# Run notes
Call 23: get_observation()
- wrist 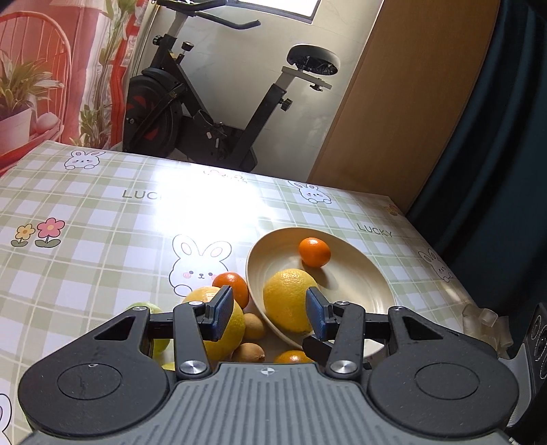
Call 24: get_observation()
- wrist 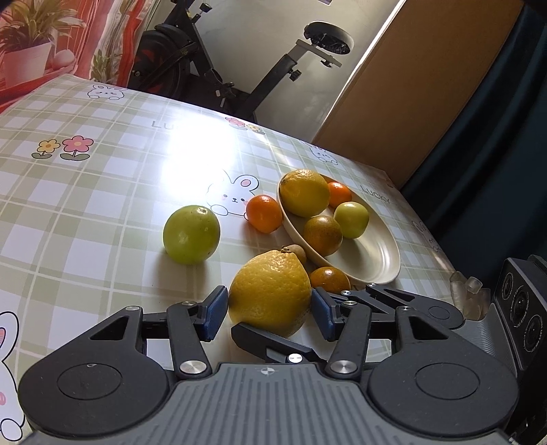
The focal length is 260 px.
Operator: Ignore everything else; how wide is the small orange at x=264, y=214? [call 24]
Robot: Maybe 4 cm.
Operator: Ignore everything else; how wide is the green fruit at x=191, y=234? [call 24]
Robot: About 4 cm, judging by the image.
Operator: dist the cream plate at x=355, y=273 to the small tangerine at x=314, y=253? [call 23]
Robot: Around 7 cm.
